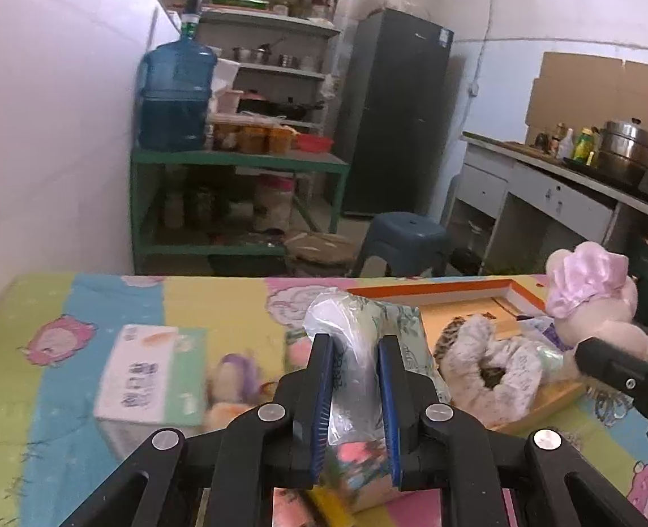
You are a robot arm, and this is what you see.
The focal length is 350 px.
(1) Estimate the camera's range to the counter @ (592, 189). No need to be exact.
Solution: 90 cm
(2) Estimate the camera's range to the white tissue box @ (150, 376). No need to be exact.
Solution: 19 cm
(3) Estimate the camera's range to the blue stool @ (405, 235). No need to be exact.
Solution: 120 cm
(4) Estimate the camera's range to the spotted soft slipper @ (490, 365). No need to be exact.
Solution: 28 cm
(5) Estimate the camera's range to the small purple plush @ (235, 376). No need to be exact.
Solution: 23 cm
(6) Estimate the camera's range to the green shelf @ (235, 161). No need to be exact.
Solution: 119 cm
